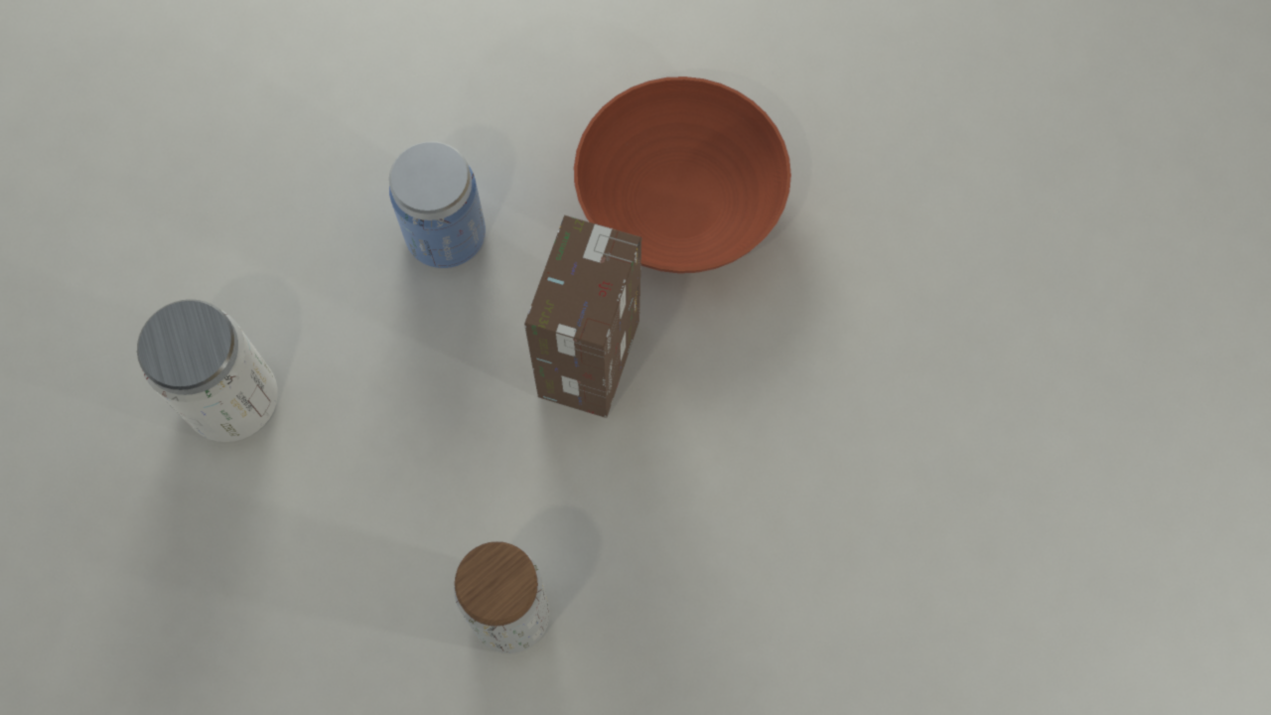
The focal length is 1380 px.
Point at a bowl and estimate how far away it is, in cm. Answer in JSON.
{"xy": [684, 172], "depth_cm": 117.3}
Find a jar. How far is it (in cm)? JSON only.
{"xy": [501, 597], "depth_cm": 92.1}
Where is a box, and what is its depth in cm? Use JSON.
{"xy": [585, 315], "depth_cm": 95.6}
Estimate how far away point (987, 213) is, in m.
1.166
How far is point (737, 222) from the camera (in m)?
1.151
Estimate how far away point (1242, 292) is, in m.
1.143
